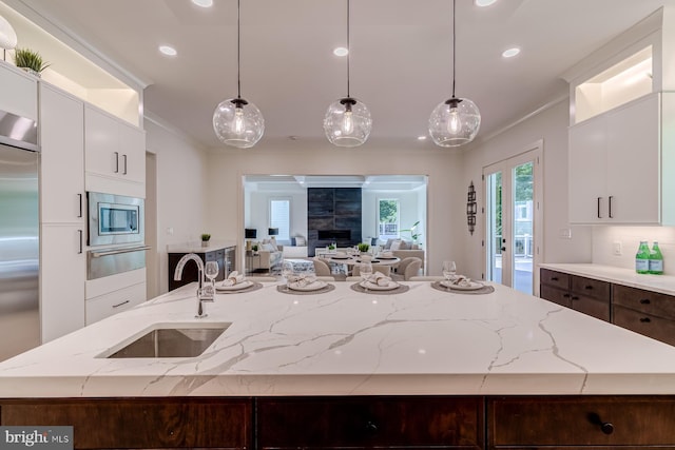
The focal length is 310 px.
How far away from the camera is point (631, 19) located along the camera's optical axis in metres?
2.19

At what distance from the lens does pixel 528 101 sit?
3686mm

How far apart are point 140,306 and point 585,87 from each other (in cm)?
399

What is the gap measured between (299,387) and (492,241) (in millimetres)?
4925

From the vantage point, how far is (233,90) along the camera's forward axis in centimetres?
334

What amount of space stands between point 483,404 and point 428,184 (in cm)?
556

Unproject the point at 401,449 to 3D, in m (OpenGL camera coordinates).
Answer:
(0.18, -0.65, -0.90)

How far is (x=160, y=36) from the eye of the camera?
2.38 m

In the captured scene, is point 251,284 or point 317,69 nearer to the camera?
point 251,284

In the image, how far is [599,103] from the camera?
2.92 meters

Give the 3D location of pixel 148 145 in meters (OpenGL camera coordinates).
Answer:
(-2.49, 1.04, -4.08)

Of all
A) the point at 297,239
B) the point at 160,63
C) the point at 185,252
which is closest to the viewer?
the point at 160,63

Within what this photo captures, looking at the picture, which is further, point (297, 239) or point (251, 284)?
point (297, 239)

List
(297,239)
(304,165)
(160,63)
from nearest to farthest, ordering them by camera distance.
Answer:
(160,63), (304,165), (297,239)

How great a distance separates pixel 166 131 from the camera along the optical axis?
4551 millimetres

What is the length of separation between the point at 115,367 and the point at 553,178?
168 inches

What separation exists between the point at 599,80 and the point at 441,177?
334cm

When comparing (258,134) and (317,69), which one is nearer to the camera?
(258,134)

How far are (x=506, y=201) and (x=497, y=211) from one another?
34 cm

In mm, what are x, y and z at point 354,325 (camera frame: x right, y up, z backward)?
(68, -389, -1201)

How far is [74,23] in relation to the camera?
2.20 m

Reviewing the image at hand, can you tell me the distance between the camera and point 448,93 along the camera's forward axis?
135 inches

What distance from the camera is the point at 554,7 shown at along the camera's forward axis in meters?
2.06
